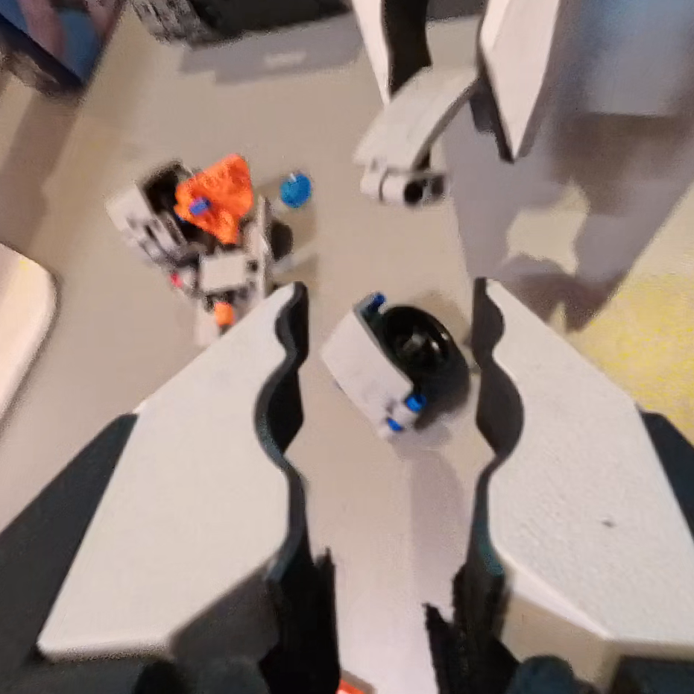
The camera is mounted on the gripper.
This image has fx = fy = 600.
what's the gap in depth from the small grey-and-black wheel-arch brick assembly @ (393, 361) to point (15, 454)
Reply in plain English.

Looks like 0.137 metres.

Let me check the distance from point (323, 202) to point (590, 55). Reply in plain English.

Straight line: 0.121 metres.

ok so the grey-and-orange brick model @ (204, 229) and the flat grey tabletop @ (111, 113), which one is further away from the camera in this shot
Reply in plain English.

That would be the flat grey tabletop.

How far is the round translucent blue stud @ (294, 190) from me, looking through this camera? Reply in plain English.

Maybe 0.269 metres.

The grey-and-orange brick model @ (204, 229) is how far from the flat grey tabletop @ (111, 113)? Reply in plain English.

Estimated: 0.141 metres.

Which one is closer to the lens, point (590, 55) or point (256, 258), in this image? Reply in plain English.

Closer: point (590, 55)

Which object has the greater depth, point (47, 603) or point (405, 692)? Reply in plain English.

Point (405, 692) lies farther out.

